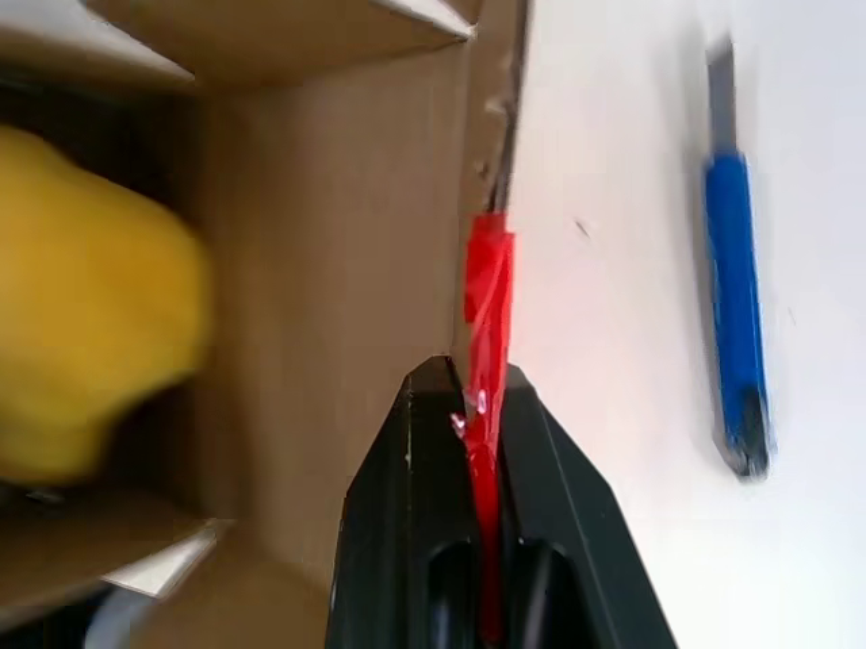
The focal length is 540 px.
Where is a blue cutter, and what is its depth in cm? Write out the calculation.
Position in the image: (728, 206)
Edges: (717, 48), (751, 476)
Size in pixels = sqrt((751 - 717)^2 + (476 - 48)^2) = 429 px
Real size: about 15.0 cm
Distance = focal length * real size / size in pixels = 540 * 15.0 / 429 = 18.9 cm
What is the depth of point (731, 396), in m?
0.180
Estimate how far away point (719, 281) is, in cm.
18.0
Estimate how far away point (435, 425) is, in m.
0.068
